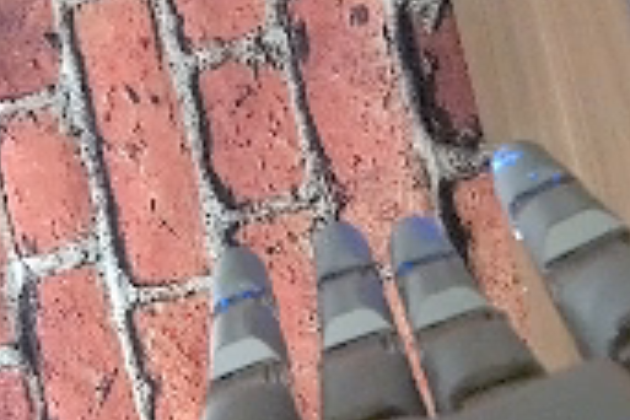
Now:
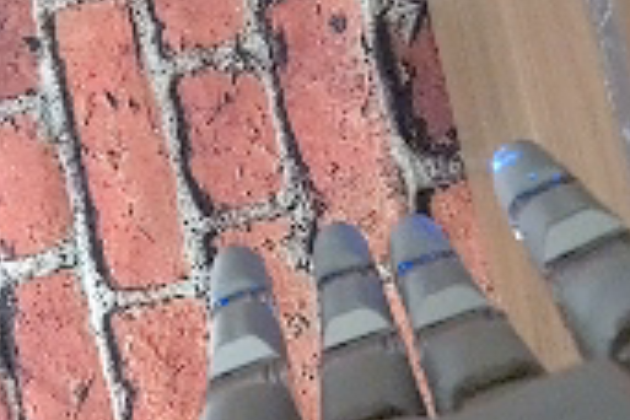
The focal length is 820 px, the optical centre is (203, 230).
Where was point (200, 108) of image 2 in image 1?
[221, 102]
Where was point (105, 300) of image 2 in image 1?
[126, 295]
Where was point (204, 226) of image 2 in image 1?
[226, 219]
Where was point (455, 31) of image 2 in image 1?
[479, 21]
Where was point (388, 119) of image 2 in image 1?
[411, 111]
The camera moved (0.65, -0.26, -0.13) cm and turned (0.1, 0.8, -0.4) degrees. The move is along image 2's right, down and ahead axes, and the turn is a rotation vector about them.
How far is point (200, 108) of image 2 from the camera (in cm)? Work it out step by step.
In image 1: (221, 102)
Lens distortion: small, but non-square pixels can throw off triangulation
Depth ~ 52.2 cm
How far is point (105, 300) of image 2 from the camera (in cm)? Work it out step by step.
In image 1: (126, 295)
Lens distortion: small
With the camera's turn undone = (126, 295) rotated by (-0.1, -0.8, 0.4) degrees = (114, 296)
Parallax in x = 114 - 105 = 9 px, too small to triangulate
Depth ~ 51.9 cm
